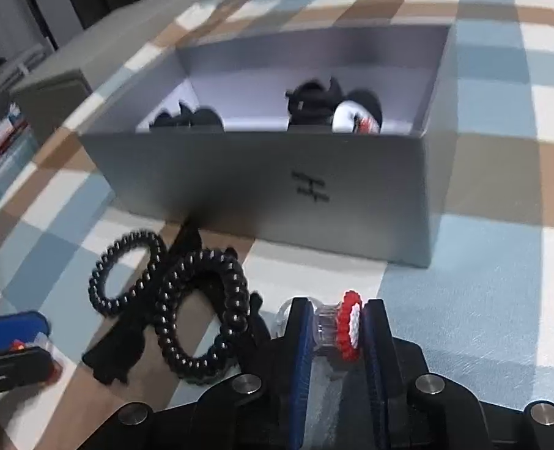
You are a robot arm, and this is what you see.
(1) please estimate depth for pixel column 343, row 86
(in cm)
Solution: 20 centimeters
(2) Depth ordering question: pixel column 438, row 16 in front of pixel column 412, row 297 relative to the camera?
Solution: No
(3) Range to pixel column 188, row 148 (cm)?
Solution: 15 centimeters
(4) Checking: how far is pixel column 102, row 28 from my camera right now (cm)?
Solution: 62 centimeters
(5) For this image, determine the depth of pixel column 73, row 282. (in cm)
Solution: 21 centimeters
